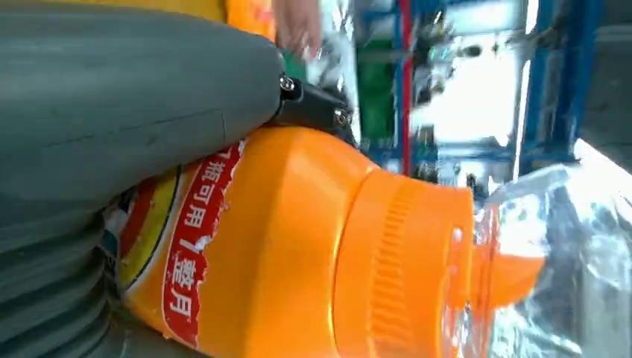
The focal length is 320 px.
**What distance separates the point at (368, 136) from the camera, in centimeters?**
216.0 cm

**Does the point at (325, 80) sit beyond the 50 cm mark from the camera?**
yes

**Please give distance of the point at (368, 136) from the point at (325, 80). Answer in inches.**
54.1 in

